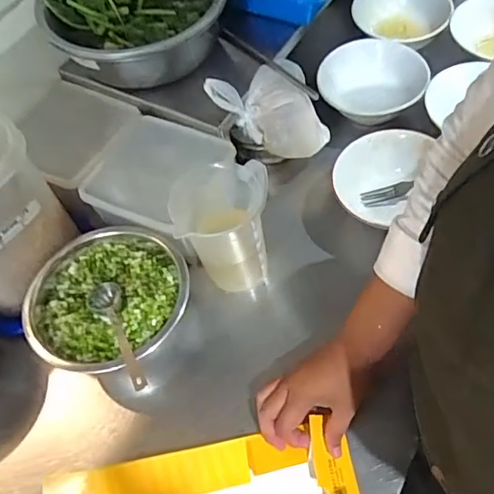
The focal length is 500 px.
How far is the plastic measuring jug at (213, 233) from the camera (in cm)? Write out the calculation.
Edges: (225, 163), (225, 292)
Physical size ~ 14.4 cm
Apparent size = 292 - 163 = 129 px
Depth = focal length * physical size / apparent size = 500 * 14.4 / 129 = 55.8 cm
